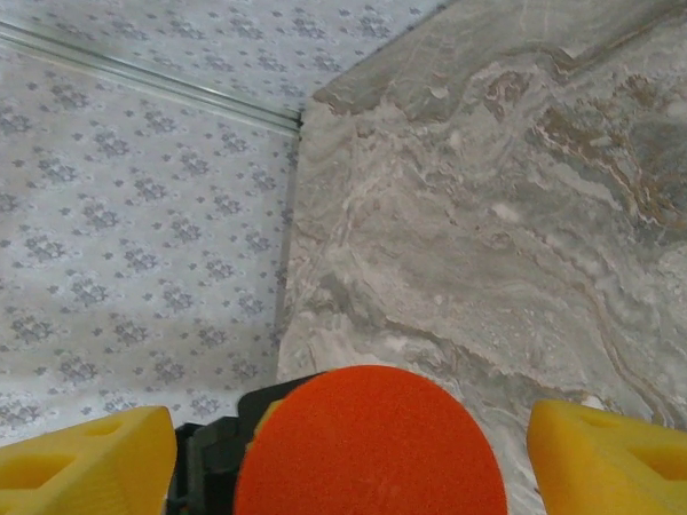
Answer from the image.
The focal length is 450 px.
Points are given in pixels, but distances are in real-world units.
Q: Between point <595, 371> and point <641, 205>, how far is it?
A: roughly 0.125 meters
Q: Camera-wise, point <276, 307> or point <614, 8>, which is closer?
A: Point <614, 8> sits closer.
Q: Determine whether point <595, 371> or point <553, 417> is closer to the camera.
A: It's point <553, 417>.
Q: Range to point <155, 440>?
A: Somewhere near 0.086 meters.
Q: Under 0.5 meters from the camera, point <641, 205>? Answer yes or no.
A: yes
